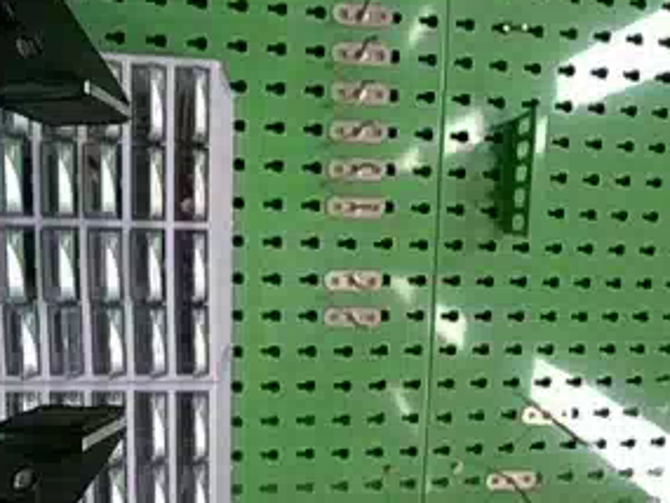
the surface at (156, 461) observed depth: 22.8in.
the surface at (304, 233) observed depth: 29.8in.
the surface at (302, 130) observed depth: 29.4in.
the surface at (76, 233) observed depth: 22.3in.
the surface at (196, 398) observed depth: 23.1in.
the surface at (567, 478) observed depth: 33.1in.
